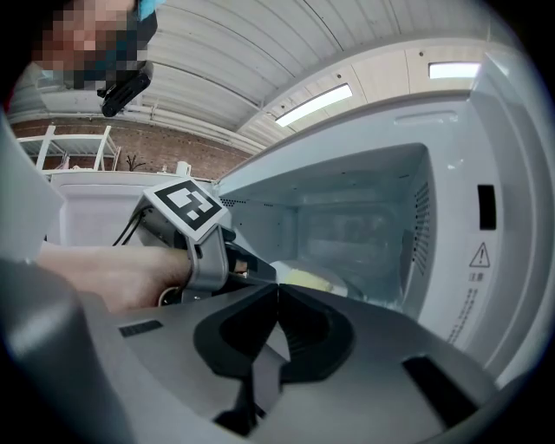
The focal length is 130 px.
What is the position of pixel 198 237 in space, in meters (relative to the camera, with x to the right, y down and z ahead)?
(-0.063, 0.014, 0.094)

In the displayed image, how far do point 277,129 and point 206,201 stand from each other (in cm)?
268.9

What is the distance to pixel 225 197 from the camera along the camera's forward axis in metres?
0.226

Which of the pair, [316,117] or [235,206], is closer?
[235,206]

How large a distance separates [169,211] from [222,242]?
0.052m

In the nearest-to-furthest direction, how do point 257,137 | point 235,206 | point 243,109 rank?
point 235,206 → point 243,109 → point 257,137

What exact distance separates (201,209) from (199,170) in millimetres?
2326

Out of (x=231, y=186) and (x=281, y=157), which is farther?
(x=231, y=186)

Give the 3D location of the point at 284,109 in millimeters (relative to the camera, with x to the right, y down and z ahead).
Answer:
(115, -1730, 1687)

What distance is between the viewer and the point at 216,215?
0.126 meters

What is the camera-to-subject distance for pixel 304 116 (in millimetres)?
1815

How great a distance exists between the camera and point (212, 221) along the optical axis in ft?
0.382

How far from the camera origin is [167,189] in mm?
97

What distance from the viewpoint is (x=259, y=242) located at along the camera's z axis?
0.334m

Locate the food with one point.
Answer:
(303, 280)

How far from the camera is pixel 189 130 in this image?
1.603 meters

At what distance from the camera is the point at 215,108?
160.8 centimetres
